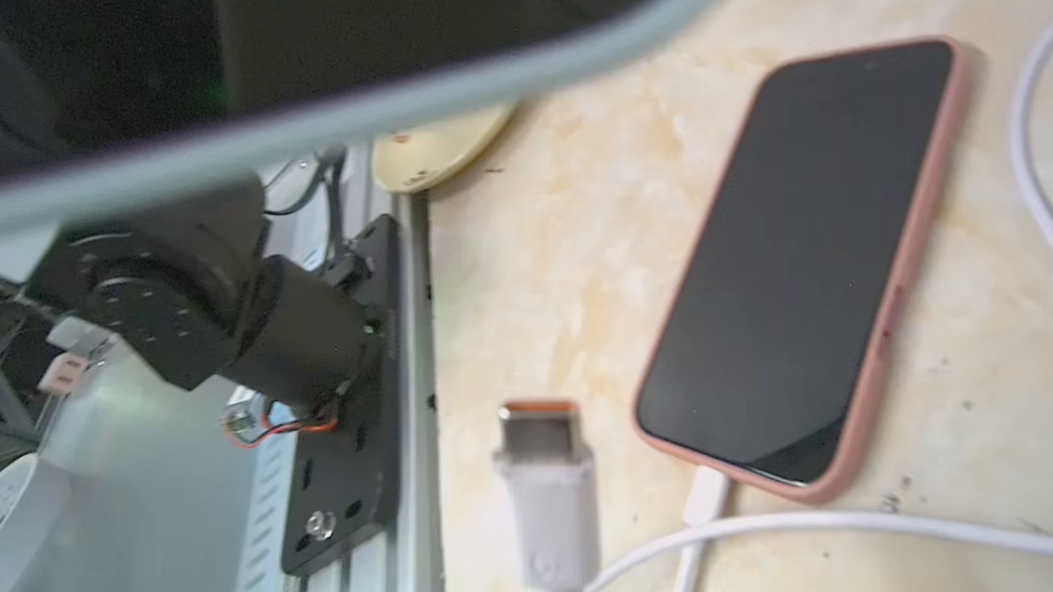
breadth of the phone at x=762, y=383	70 millimeters.
